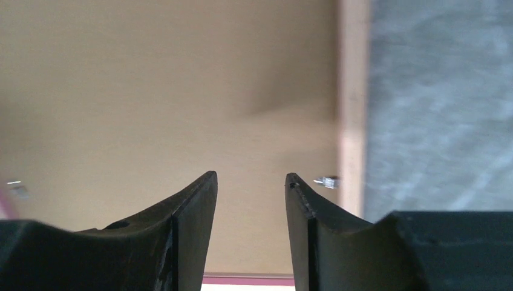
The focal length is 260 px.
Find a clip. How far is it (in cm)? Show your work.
Pixel: (326, 180)
Opposite edges: (316, 183), (339, 182)
Apparent size = √((339 − 316)² + (183 − 182)²) = 23 px
True size ≈ 1.8 cm
Depth = focal length × true size / apparent size = 260 × 1.8 / 23 = 20.3 cm
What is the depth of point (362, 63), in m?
0.177
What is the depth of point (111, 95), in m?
0.207
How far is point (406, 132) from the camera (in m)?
0.193
